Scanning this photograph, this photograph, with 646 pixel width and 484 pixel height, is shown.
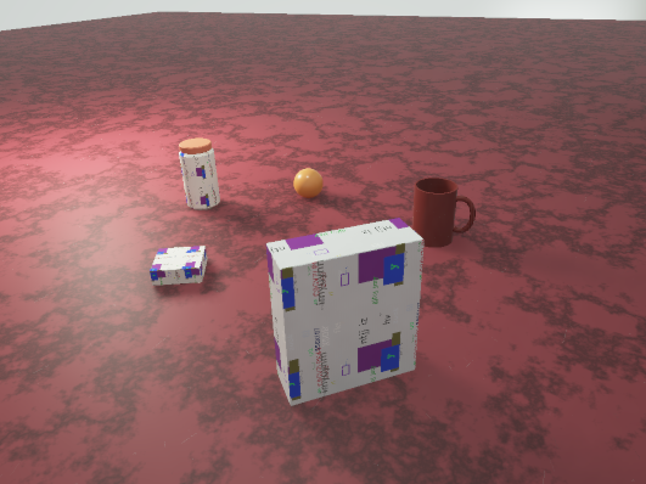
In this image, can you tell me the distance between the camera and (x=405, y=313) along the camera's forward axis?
623 millimetres

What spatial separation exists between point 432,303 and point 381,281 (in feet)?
0.80

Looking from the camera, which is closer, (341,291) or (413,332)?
(341,291)

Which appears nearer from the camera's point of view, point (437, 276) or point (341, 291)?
point (341, 291)

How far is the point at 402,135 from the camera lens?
156.1 centimetres

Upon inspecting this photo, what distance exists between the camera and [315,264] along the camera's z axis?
1.788 feet

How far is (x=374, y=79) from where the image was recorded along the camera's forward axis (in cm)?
230.8

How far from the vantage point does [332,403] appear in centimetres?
63.0

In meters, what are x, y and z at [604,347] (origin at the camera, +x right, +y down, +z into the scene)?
(0.384, 0.144, 0.703)

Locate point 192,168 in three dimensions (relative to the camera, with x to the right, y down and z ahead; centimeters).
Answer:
(-27.3, -15.5, 107.3)

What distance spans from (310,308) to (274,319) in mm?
72

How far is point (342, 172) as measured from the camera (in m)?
1.30

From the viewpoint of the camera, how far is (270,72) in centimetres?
252.9

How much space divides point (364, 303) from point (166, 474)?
279 millimetres

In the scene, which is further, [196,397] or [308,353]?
[196,397]

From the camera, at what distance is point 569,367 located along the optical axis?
67.0 centimetres

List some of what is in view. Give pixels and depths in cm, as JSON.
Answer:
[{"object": "ball", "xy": [308, 183], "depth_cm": 112.4}, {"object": "jar", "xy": [200, 173], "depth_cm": 108.0}, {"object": "box", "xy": [344, 307], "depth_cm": 58.6}]

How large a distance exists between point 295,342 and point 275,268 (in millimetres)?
92
